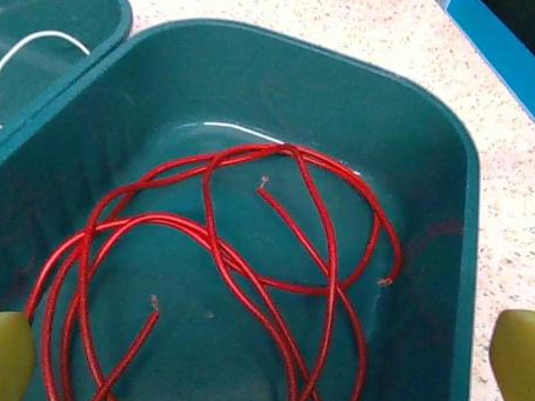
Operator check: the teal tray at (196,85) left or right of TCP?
left
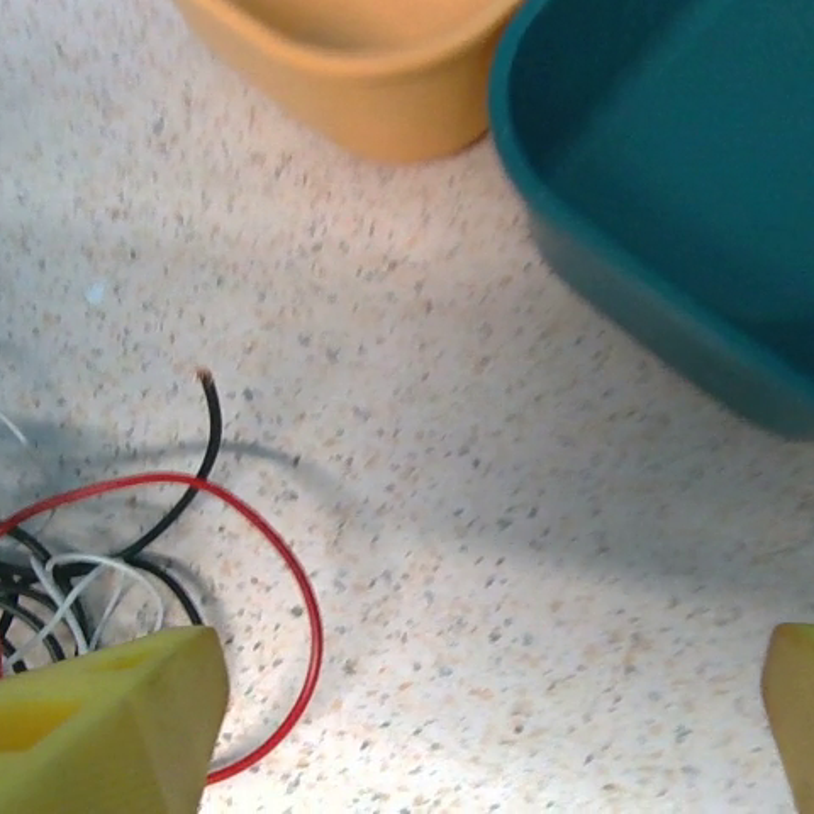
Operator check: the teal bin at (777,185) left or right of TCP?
right
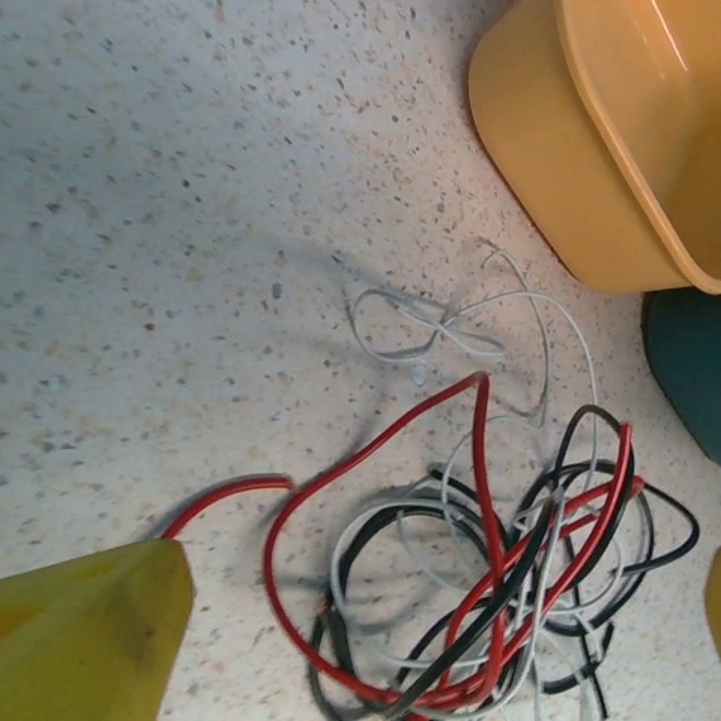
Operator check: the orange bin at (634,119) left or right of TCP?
right
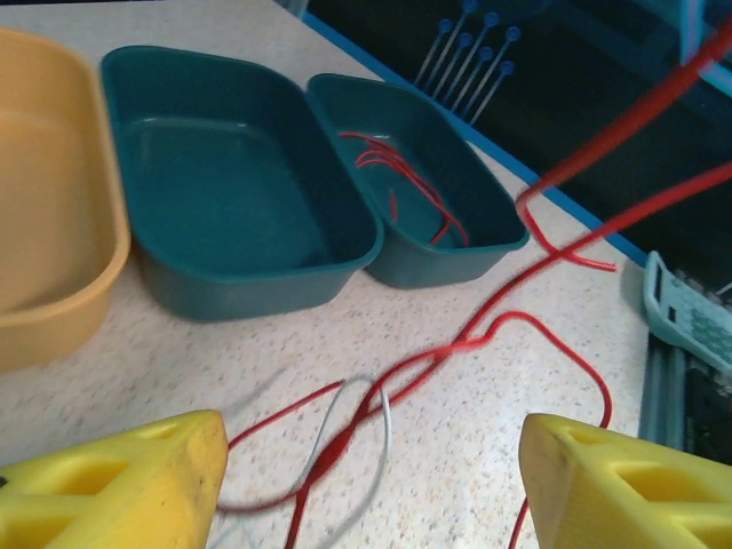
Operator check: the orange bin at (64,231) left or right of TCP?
left
